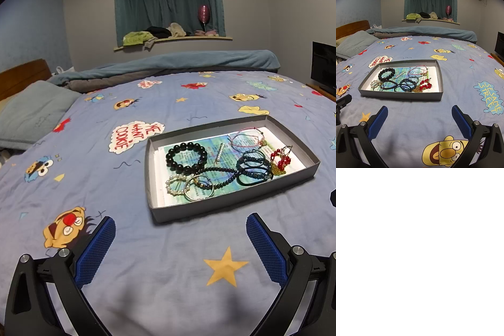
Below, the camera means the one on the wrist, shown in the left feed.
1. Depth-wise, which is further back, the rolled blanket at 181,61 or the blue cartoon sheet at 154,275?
rolled blanket
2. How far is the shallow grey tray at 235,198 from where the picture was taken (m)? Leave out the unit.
0.206
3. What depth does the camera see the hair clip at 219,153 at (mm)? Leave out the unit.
306
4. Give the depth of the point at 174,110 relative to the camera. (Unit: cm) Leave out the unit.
51.1
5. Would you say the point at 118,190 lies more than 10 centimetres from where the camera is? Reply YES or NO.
YES
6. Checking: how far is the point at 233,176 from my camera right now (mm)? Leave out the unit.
256
